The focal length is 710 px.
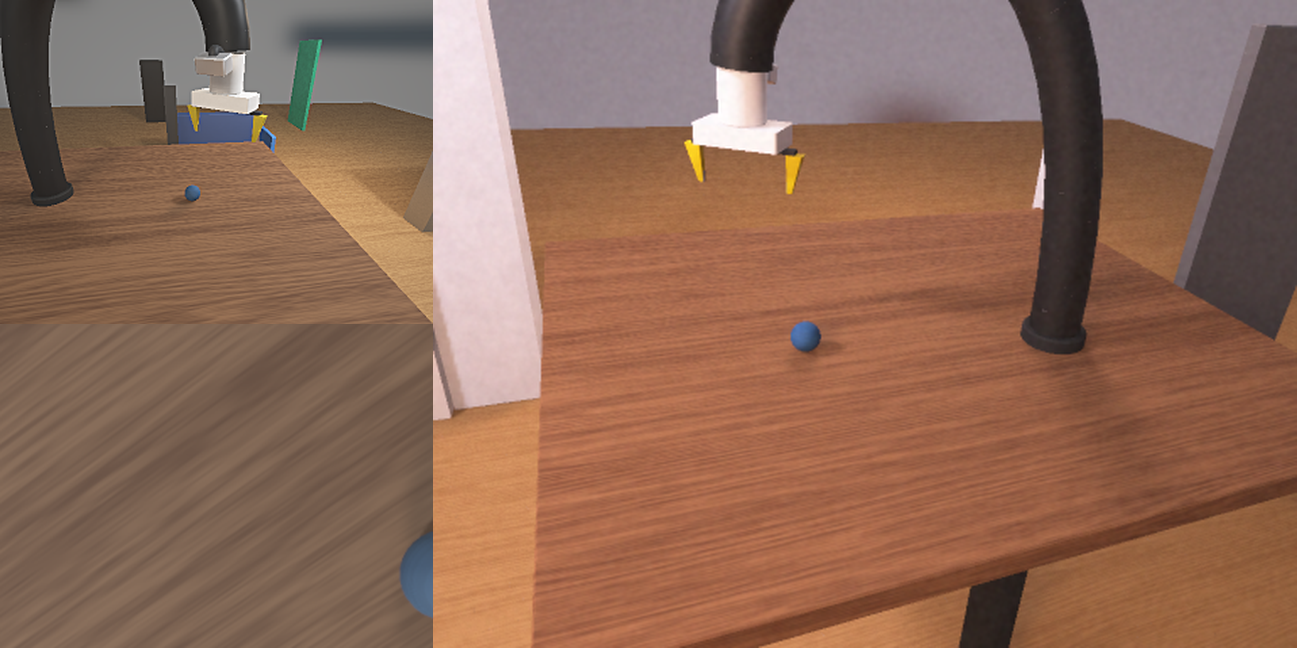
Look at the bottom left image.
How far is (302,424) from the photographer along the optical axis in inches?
12.40

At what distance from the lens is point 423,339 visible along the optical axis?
0.309 meters

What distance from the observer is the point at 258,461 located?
318 millimetres

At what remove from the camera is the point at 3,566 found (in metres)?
0.324

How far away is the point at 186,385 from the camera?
311 mm

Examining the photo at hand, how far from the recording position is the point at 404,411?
1.033 ft

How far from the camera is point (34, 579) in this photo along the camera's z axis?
32.6 centimetres

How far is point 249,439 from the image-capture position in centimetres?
31.6

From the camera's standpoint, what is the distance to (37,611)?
32.9cm
